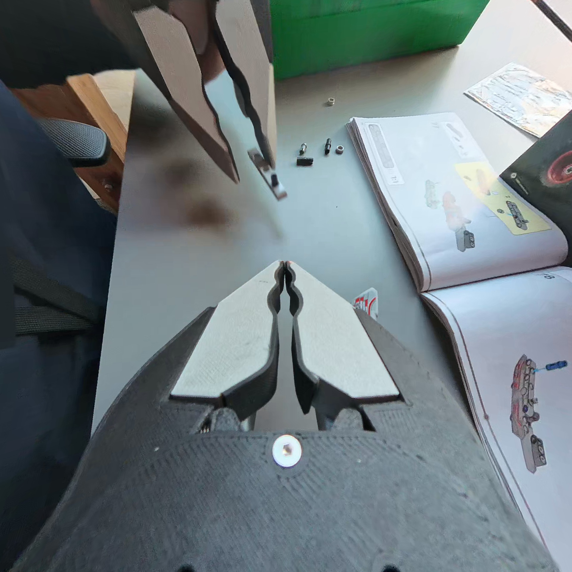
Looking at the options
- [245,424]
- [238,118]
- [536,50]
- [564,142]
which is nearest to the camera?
[245,424]

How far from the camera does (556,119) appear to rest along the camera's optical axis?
273 mm

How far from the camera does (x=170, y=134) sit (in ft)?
0.797

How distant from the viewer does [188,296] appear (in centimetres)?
18.2

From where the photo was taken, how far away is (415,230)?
0.196 meters

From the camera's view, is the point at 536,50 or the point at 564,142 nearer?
the point at 564,142

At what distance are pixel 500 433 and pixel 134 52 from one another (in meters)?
0.325

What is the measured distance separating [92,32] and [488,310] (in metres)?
0.401

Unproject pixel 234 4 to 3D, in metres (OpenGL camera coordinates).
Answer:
(-0.032, 0.172, -0.147)

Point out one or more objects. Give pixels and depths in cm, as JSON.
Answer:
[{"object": "green box", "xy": [356, 31], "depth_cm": 25.9}, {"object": "sticker sheet", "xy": [520, 96], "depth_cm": 28.6}, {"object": "black connector", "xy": [304, 161], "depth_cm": 23.2}]

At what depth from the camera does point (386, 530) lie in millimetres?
40

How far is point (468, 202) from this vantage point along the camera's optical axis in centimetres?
21.3

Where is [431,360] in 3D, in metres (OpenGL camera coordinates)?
(0.104, -0.054, -0.172)

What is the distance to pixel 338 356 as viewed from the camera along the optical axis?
75 millimetres

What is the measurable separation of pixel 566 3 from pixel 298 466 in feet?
2.374

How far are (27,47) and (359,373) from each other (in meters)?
0.375

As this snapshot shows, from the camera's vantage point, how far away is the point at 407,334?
0.178 meters

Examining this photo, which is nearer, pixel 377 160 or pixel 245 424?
pixel 245 424
